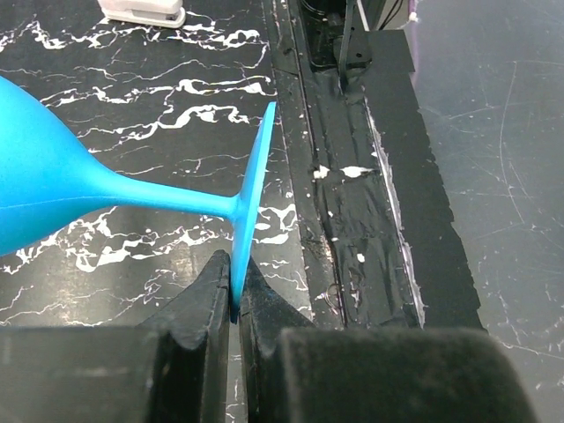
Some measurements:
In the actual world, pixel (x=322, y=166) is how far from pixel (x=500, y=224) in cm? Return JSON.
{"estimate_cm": 17.8}
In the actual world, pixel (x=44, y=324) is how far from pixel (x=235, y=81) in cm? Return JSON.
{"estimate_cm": 31.9}
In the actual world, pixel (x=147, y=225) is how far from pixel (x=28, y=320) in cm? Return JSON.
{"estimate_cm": 13.8}
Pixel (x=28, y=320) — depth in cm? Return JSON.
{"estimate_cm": 32.2}
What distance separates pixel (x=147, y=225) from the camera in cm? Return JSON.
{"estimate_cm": 36.2}
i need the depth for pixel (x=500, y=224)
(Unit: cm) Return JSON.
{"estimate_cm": 38.5}
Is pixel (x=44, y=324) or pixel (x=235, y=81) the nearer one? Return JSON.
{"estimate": "pixel (x=44, y=324)"}
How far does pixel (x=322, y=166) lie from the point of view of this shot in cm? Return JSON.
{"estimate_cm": 40.2}
